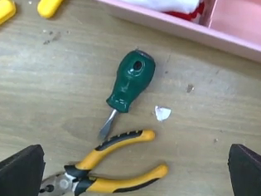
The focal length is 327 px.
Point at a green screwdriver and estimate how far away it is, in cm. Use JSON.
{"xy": [128, 75], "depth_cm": 30.1}
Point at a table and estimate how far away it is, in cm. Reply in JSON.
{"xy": [253, 124], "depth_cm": 33.2}
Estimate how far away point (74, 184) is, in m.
0.326
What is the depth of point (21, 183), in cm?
12.4
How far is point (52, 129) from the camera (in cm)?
33.7
